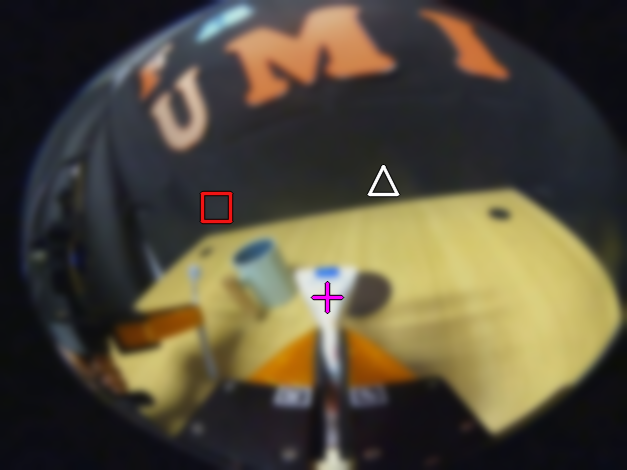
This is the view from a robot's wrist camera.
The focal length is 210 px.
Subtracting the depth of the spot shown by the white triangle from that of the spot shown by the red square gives 19.2 centimetres.
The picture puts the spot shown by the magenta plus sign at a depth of 13.6 centimetres.
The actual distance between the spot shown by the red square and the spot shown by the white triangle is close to 53.0 centimetres.
